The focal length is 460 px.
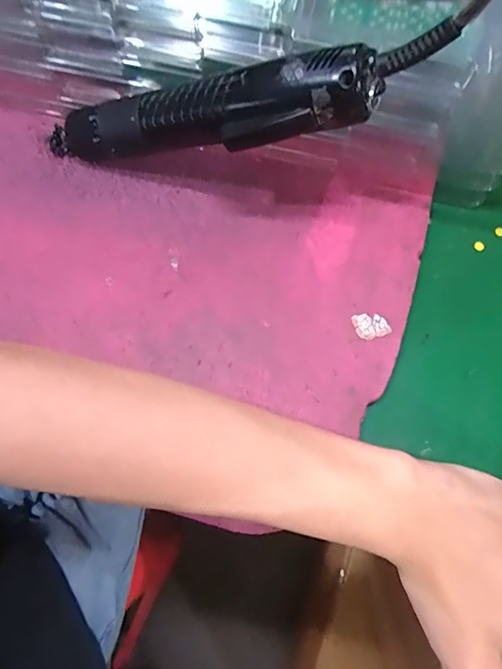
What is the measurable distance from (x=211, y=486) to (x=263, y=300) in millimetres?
130

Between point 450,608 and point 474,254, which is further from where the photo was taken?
point 474,254

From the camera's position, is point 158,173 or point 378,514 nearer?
point 378,514

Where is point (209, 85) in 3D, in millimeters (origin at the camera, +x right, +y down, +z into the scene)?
(-23, -137, 250)

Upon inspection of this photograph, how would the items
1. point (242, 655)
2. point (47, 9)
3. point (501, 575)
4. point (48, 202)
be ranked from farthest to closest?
point (242, 655) → point (48, 202) → point (47, 9) → point (501, 575)

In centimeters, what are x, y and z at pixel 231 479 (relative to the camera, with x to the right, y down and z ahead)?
(-0.8, 6.3, 20.2)

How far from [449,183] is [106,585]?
45.8 cm

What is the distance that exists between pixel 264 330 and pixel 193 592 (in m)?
0.80

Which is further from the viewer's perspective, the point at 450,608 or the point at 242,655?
the point at 242,655

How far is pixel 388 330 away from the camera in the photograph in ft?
0.94

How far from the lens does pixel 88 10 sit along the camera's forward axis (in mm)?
265

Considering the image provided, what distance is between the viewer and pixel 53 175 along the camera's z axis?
315 millimetres

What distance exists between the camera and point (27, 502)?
45.6cm

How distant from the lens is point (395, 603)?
72.1cm

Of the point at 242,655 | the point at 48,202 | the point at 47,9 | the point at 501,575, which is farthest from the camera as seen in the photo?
the point at 242,655

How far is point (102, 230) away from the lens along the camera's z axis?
30.7 cm

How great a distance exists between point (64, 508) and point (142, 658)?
2.004ft

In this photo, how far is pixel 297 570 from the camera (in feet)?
2.95

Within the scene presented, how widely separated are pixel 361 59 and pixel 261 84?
0.170 feet

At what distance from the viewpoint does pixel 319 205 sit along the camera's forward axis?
31.5 centimetres

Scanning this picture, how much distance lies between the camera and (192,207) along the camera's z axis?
31.2 centimetres

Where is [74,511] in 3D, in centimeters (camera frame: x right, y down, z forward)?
(-16.9, 17.0, 45.0)

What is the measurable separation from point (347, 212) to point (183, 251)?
0.12 metres
